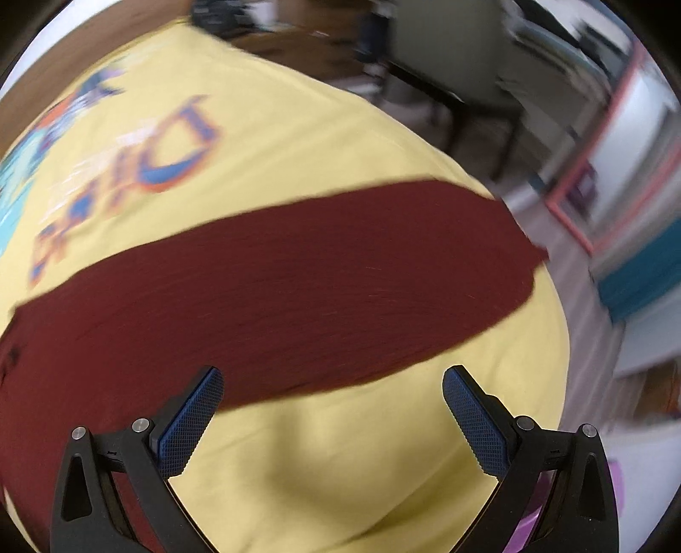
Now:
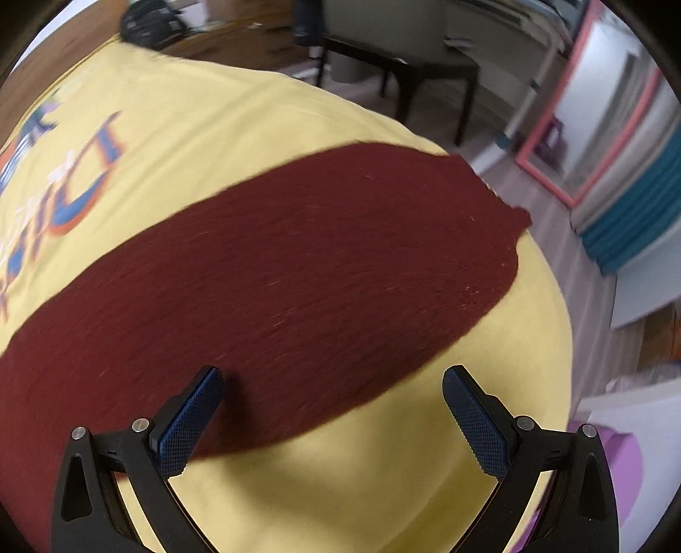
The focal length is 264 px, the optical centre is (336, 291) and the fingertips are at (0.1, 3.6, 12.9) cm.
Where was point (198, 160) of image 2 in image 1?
[301, 163]
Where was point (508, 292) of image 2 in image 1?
[517, 309]
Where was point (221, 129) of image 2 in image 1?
[323, 140]
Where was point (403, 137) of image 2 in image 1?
[461, 177]
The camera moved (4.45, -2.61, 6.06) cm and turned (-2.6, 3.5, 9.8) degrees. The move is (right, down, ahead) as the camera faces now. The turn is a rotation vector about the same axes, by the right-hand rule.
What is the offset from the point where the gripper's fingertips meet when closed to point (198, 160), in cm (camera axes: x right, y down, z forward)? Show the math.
Match in image 1: (301, 163)
Lens distortion: too large to triangulate
Estimated depth ≈ 18.4 cm
Right of the camera ≈ -11.9 cm
Down from the camera ≈ -11.2 cm
From the fingertips = (right, down, depth) − fingertips = (-11.9, -11.2, 18.4) − (0.1, 3.6, 12.9) = (-12.0, -14.8, 5.5) cm
Would closing now pinch that exact spot? no
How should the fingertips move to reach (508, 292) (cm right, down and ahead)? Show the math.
Match in image 1: (517, 309)
Lens distortion: too large to triangulate
Estimated depth ≈ 15.0 cm
Right of the camera ≈ 11.6 cm
Down from the camera ≈ 0.1 cm
From the fingertips = (right, down, depth) − fingertips = (11.6, 0.1, 15.0) − (0.1, 3.6, 12.9) = (11.5, -3.5, 2.1) cm
Would closing now pinch that exact spot? no
